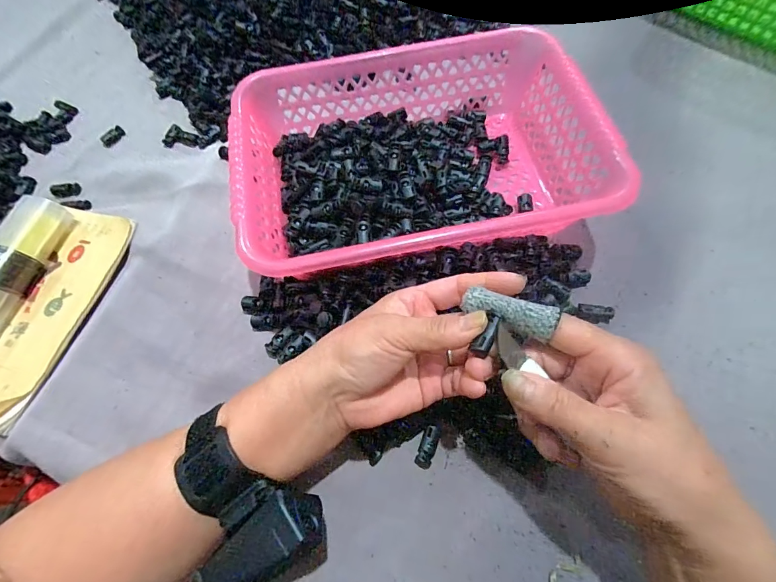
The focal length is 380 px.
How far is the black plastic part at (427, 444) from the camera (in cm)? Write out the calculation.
Edge pixels: (435, 425), (421, 468)
True size: about 3.3 cm
Apparent size = sqrt((435 - 421)^2 + (468 - 425)^2) = 45 px
Distance from the camera = focal length * true size / apparent size = 380 * 3.3 / 45 = 27.9 cm
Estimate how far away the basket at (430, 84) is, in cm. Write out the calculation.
Edge pixels: (228, 202), (622, 135)
True size: about 36.6 cm
Apparent size = sqrt((622 - 228)^2 + (202 - 135)^2) = 400 px
Distance from the camera = focal length * true size / apparent size = 380 * 36.6 / 400 = 34.8 cm
